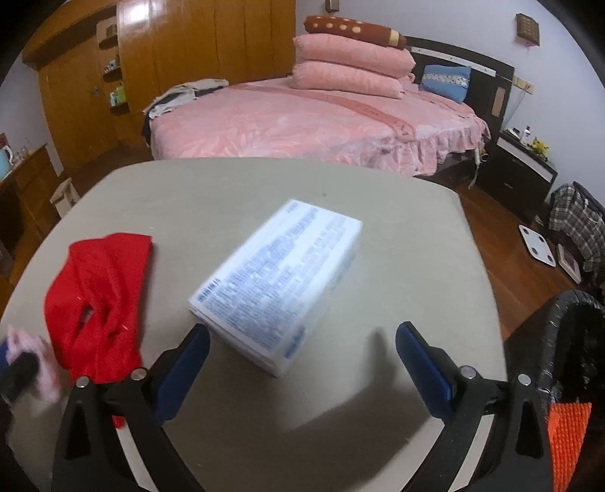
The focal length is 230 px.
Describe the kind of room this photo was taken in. It is a bedroom with a wooden floor.
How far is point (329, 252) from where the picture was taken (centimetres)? 12.9 cm
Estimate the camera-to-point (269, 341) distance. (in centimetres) 9.7 cm
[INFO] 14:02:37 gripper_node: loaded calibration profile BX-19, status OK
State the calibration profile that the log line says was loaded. Profile BX-19
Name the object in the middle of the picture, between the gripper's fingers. It is a white box with blue printed text.
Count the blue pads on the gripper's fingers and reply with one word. Two
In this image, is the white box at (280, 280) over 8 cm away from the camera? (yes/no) yes
